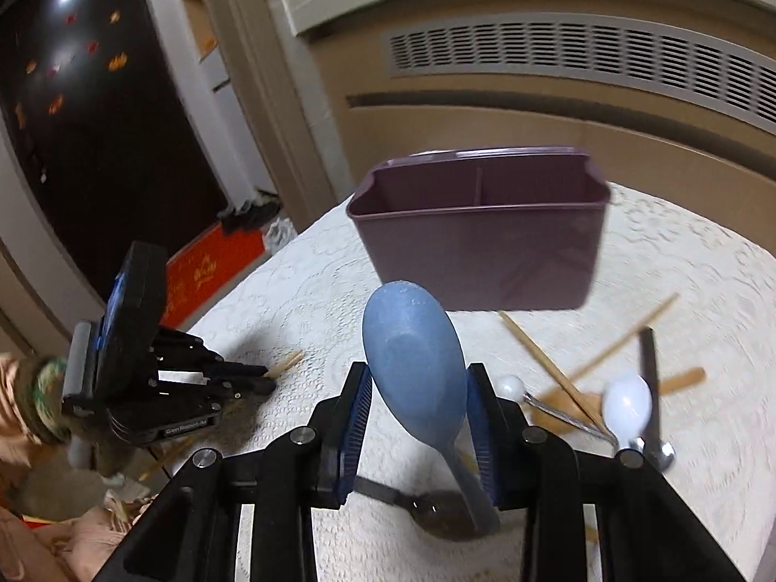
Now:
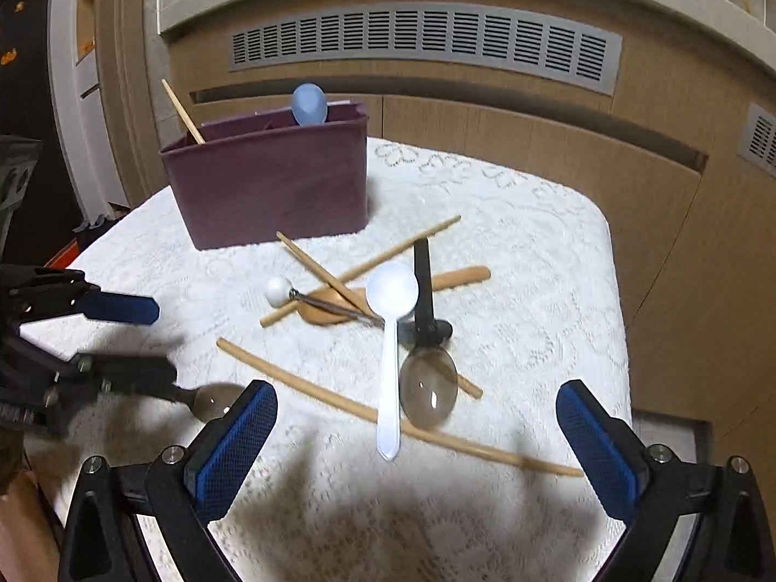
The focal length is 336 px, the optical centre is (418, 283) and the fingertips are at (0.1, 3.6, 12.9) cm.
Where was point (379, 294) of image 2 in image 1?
[616, 409]
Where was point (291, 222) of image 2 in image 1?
[508, 291]
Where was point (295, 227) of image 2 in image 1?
[512, 296]
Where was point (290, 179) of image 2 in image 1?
[512, 254]
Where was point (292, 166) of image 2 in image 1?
[516, 242]
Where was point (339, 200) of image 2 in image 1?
[568, 277]
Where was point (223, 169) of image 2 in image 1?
[430, 238]
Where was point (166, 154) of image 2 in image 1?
[359, 217]
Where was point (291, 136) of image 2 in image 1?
[520, 214]
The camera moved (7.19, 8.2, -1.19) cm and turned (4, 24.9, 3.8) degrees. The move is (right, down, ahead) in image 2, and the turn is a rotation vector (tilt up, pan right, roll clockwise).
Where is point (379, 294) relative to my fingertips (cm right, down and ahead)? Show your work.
In image 1: (616, 409)
Lens distortion: too large to triangulate
Estimated depth ≈ 23.4 cm
Right of the camera = (x - centre x) · depth / focal length = (379 - 418) · 23.4 / 336 = -2.7 cm
Down from the camera = (y - centre y) · depth / focal length = (294 - 283) · 23.4 / 336 = 0.8 cm
Offset = (right, down, depth) - fingertips = (-2.7, 0.8, 23.4) - (0.1, 3.6, 12.9) = (-2.8, -2.8, 10.5) cm
Would closing now pinch that exact spot? no
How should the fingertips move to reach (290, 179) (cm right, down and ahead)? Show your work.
In image 1: (512, 254)
Lens distortion: too large to triangulate
Estimated depth ≈ 25.1 cm
Right of the camera ≈ -10.5 cm
Down from the camera ≈ -8.5 cm
Offset = (right, down, depth) - fingertips = (-10.5, -8.5, 25.1) - (0.1, 3.6, 12.9) = (-10.6, -12.1, 12.2) cm
Would closing now pinch that exact spot? no
